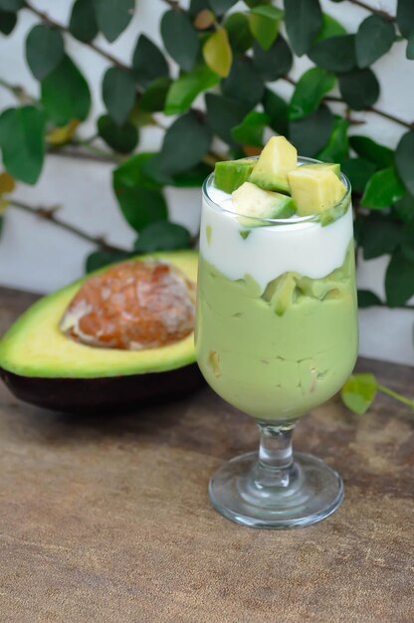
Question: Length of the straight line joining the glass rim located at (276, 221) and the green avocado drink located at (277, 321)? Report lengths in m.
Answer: Just about 0.037 m.

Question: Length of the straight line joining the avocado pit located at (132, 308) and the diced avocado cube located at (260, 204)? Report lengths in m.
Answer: Just about 0.128 m.

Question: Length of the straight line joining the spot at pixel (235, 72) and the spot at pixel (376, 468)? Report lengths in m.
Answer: Just about 0.174 m.

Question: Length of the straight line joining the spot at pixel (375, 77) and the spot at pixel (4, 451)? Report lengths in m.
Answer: Just about 0.211 m.

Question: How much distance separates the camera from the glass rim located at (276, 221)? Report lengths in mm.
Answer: The depth is 554 mm.

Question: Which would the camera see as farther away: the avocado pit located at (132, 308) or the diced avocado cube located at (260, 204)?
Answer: The avocado pit, it's more distant.

